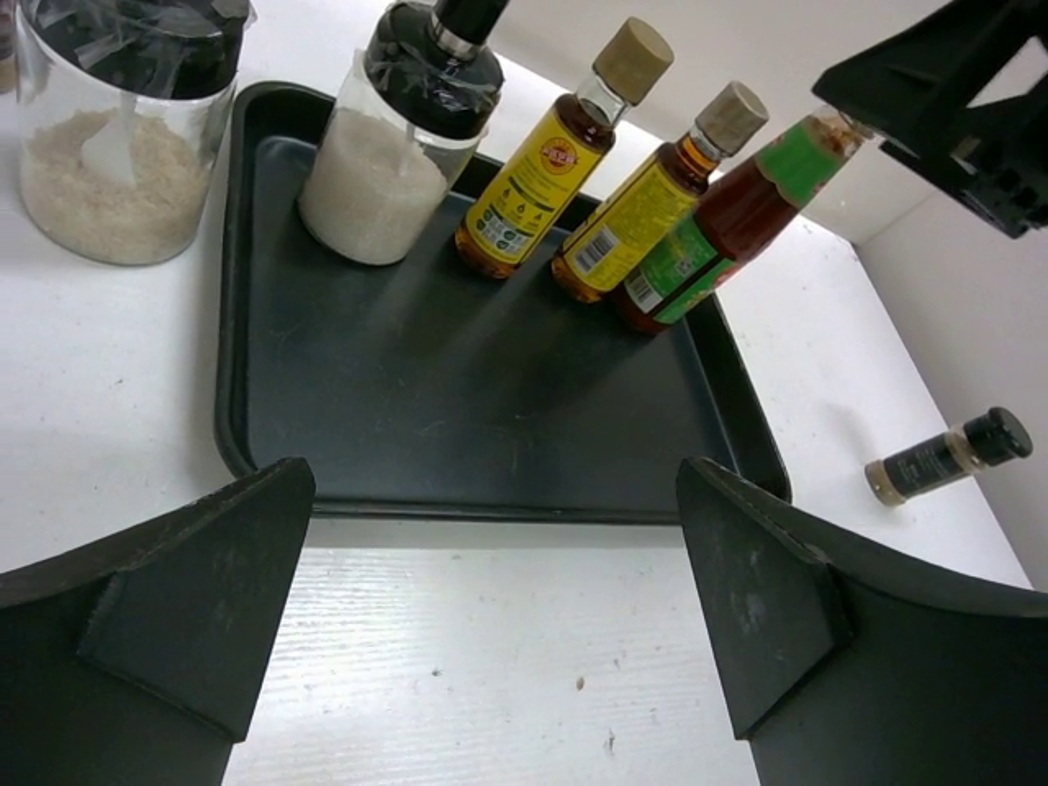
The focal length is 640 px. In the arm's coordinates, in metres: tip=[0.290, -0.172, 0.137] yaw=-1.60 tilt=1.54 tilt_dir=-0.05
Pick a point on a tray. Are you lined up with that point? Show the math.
Tray: pixel (493, 410)
Going straight down, the gripper lands at: (312, 621)
Error right in the picture ≈ 0.071 m
Error up in the picture ≈ 0.121 m
Picture right, in the arm's axes = (cos(yaw), sin(yaw)) = (cos(-1.60), sin(-1.60)) = (-0.029, -1.000)
Picture up, in the arm's axes = (-sin(yaw), cos(yaw)) = (1.000, -0.029)
Move = error right × picture right + error up × picture up = 0.071 × (-0.029, -1.000) + 0.121 × (1.000, -0.029) = (0.119, -0.075) m
New position = tip + move = (0.290, -0.172) + (0.119, -0.075) = (0.409, -0.247) m
Length of the move = √(0.119² + (-0.075)²) = 0.141 m
Lined up (within 0.02 m)? 0.141 ≥ 0.02, so no
